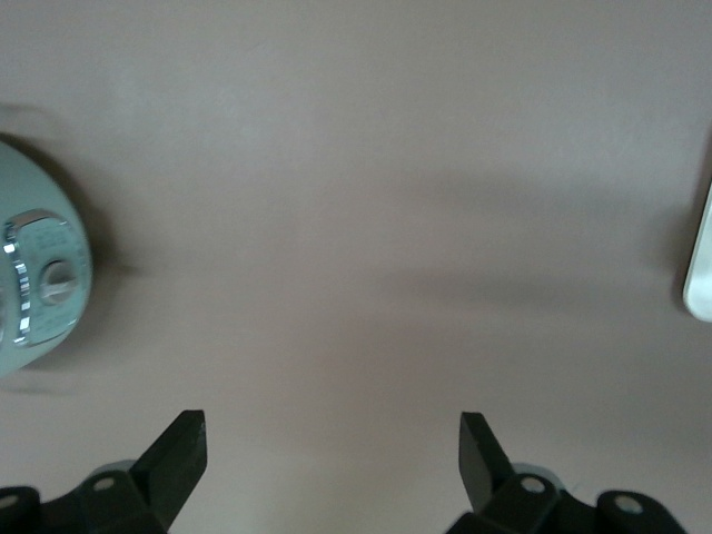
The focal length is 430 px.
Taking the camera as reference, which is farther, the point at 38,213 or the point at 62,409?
the point at 62,409

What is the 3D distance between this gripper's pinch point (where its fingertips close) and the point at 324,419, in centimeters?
37.2

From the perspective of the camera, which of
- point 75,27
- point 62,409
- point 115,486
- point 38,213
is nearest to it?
point 115,486

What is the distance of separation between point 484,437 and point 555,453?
0.479 meters

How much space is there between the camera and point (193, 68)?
0.413 metres

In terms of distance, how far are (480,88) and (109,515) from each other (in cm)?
43.3

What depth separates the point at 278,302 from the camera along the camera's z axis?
0.477 metres

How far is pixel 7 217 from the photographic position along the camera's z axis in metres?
0.352

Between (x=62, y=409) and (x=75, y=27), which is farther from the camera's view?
(x=62, y=409)

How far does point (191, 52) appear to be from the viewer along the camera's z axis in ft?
1.342

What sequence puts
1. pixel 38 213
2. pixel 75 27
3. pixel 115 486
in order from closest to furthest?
1. pixel 115 486
2. pixel 38 213
3. pixel 75 27

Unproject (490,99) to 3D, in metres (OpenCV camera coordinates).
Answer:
(0.127, -0.168, 0.419)

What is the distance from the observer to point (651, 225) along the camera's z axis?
45.0cm

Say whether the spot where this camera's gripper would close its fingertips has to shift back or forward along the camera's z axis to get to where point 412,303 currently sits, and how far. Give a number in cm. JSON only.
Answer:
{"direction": "forward", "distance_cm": 31.2}

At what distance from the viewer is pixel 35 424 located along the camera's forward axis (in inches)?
20.56

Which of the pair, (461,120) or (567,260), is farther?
(567,260)

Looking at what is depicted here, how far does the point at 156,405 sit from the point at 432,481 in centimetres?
35.2

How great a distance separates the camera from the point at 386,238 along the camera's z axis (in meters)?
0.456

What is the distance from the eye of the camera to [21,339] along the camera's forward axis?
1.208 ft

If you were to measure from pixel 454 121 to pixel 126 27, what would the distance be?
32.5cm

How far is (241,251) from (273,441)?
0.781ft

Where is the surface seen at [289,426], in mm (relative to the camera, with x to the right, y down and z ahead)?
(-84, 187, 520)

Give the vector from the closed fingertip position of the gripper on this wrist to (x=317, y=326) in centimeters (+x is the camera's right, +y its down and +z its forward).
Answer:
(-3.7, -0.1, 32.0)

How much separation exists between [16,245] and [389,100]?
0.349 meters

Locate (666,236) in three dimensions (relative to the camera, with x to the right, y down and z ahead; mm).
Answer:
(326, -38, 453)

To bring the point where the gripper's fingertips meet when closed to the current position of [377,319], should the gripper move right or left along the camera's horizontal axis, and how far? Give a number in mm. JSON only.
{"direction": "right", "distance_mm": 31}

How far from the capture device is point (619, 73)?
41.1cm
